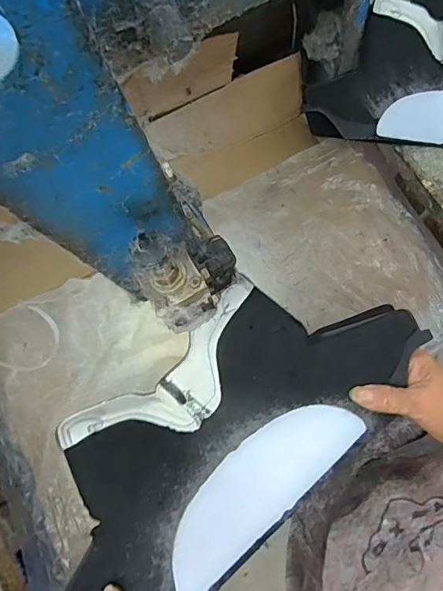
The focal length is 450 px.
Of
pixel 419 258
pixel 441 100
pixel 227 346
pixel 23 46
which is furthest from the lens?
pixel 419 258

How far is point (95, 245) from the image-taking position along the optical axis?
9.30 inches

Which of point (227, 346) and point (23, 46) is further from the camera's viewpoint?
point (227, 346)

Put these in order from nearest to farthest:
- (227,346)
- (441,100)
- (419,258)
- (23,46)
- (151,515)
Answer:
(23,46) < (151,515) < (227,346) < (441,100) < (419,258)

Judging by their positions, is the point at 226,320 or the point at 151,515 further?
the point at 226,320

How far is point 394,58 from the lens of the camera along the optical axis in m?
0.584

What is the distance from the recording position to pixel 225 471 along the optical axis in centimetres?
39.9

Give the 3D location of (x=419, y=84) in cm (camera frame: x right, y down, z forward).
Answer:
(26.8, -28.3, 57.3)

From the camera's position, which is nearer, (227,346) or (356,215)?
(227,346)

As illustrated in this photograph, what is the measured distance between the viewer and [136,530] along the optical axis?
38.3 cm

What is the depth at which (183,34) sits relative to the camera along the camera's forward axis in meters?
0.347

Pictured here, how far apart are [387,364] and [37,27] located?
351 millimetres

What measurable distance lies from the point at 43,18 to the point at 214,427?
14.22 inches

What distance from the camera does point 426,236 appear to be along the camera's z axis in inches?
25.36

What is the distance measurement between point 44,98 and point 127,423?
1.157ft

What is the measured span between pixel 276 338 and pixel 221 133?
0.381 meters

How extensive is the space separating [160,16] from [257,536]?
422mm

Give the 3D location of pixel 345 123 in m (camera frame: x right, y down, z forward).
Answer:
(0.169, -0.232, 0.586)

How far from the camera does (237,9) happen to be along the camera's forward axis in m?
0.397

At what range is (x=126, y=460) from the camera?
417 millimetres

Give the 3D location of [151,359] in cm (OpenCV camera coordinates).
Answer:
(-9.6, 8.8, 66.0)

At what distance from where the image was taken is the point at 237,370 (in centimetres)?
42.3

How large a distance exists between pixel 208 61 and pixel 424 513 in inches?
19.83
